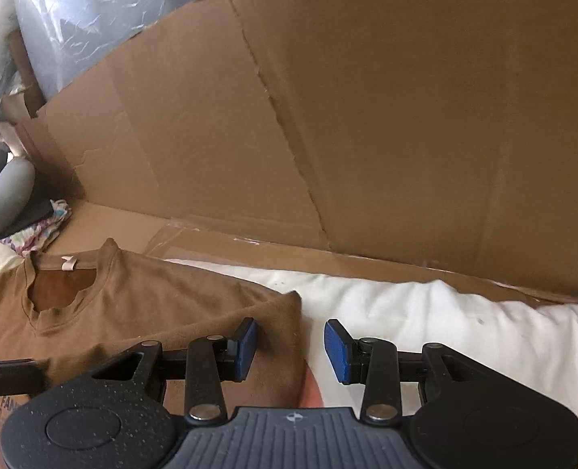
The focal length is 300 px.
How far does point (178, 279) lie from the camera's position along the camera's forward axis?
22.7 cm

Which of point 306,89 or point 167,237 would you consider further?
point 167,237

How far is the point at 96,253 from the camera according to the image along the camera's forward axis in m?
0.286

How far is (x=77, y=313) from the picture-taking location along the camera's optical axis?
0.229m

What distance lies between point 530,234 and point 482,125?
3.13 inches

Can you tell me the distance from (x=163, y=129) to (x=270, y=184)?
0.391 feet

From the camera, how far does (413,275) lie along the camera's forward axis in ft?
0.669

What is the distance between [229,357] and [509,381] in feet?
0.275

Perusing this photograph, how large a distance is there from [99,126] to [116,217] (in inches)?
6.24

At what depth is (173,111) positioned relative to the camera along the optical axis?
22.3 cm

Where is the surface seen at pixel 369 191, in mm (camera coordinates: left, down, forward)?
(-50, -27, 180)

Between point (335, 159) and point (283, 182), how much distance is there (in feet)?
0.173

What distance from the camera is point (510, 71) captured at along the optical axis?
3.22 inches

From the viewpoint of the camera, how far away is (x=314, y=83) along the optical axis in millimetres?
137

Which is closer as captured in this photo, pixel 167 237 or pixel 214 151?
pixel 214 151

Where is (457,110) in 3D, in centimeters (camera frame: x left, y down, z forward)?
(-7.4, -5.7, 11.1)

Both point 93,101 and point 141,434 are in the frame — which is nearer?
point 141,434

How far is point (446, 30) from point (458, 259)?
15.1 cm

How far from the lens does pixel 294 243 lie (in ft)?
0.862

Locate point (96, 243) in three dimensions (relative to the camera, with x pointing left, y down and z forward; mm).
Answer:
(282, 9, 376)

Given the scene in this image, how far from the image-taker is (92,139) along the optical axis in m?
0.337

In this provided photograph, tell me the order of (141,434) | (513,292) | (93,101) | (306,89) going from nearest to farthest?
(141,434)
(306,89)
(513,292)
(93,101)

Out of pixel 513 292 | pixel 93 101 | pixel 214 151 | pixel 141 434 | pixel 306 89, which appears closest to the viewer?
pixel 141 434
